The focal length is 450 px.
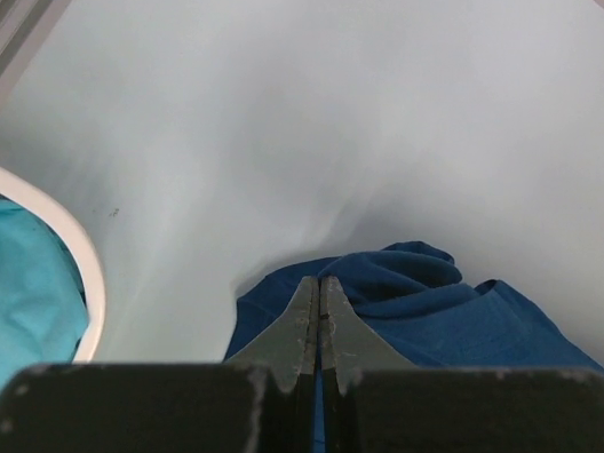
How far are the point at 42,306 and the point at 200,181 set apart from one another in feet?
0.46

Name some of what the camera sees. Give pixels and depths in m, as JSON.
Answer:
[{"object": "turquoise t-shirt", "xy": [12, 289], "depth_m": 0.252}]

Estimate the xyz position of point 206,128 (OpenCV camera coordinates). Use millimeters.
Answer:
(-73, -75, 347)

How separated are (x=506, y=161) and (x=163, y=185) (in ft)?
0.94

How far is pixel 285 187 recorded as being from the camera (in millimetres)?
355

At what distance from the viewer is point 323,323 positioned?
0.10 meters

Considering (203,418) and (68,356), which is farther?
(68,356)

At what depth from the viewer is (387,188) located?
36.6 centimetres

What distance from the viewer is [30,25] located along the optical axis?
337mm

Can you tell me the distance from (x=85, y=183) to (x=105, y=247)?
0.161ft

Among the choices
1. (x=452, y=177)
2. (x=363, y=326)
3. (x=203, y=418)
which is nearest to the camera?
(x=203, y=418)

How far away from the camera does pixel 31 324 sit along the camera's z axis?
25.0 cm

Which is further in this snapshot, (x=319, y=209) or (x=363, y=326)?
(x=319, y=209)

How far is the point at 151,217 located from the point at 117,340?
0.10 meters

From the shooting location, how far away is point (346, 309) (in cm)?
11.2

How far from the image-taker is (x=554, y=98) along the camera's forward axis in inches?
15.44

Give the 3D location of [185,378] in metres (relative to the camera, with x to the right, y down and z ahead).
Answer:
(-0.009, 0.012, 0.034)

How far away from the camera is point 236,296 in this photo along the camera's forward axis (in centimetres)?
34.8
